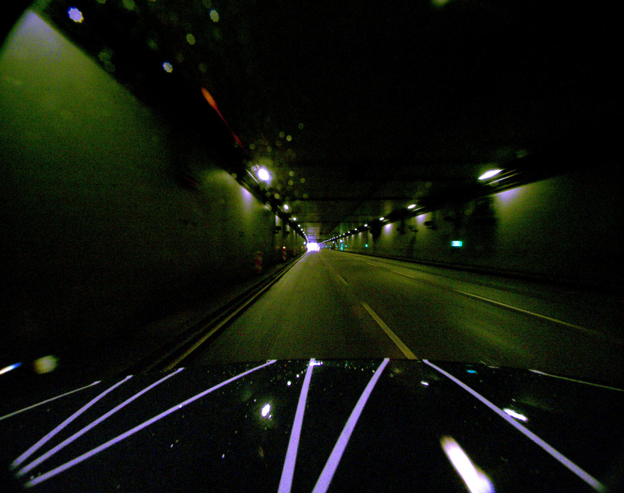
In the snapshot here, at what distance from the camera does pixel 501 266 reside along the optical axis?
10.9m

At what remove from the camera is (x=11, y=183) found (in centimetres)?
234

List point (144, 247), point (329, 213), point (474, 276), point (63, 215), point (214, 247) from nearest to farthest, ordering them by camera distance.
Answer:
point (63, 215)
point (144, 247)
point (214, 247)
point (474, 276)
point (329, 213)

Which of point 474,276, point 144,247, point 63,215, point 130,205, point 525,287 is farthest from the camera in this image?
point 474,276

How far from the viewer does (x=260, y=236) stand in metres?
12.9

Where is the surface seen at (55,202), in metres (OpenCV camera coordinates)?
(-3.22, -0.57, 2.73)

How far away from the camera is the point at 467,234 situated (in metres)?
13.4

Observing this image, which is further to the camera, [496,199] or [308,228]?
[308,228]

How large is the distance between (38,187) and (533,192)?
14.3 meters

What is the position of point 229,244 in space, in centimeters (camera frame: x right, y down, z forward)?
(-316, -15, 827)

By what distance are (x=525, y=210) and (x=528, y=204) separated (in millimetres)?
300

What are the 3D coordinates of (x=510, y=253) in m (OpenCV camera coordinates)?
(9.37, 0.23, 10.40)

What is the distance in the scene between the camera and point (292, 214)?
78.8ft

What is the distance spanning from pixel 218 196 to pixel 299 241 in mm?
38713

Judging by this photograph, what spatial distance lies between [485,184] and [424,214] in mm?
6822

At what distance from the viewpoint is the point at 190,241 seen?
5.67 metres

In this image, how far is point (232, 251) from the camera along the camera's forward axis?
857 cm

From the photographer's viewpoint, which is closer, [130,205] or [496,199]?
[130,205]

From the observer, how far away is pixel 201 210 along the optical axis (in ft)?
20.3

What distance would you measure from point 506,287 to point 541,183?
4.91m

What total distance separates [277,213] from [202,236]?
42.3ft

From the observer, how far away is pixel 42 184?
103 inches

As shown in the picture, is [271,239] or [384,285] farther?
[271,239]
